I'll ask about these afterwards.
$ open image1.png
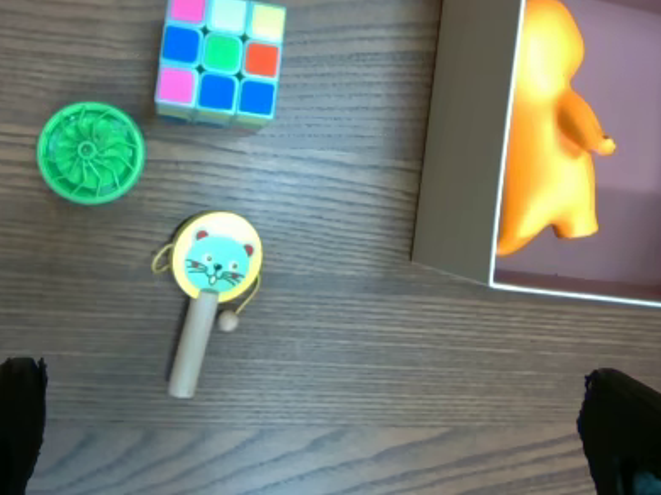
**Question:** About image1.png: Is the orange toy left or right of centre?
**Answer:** Right

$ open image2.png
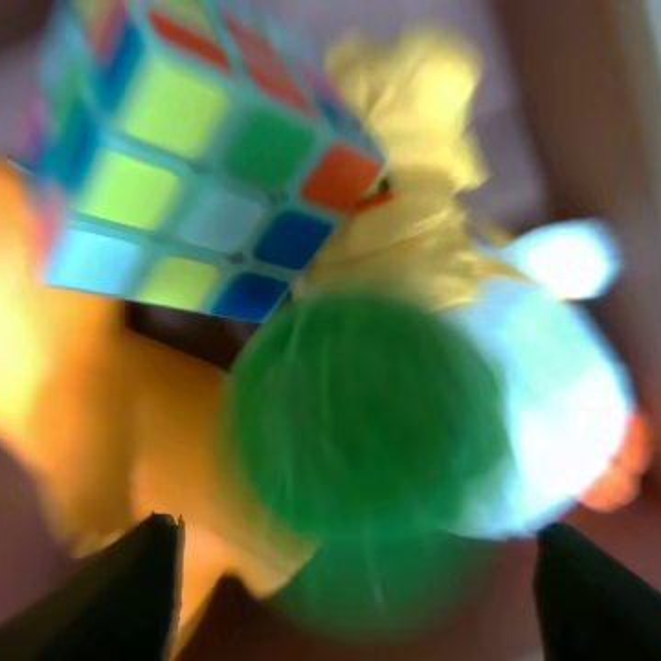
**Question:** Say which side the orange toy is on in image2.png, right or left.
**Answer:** Left

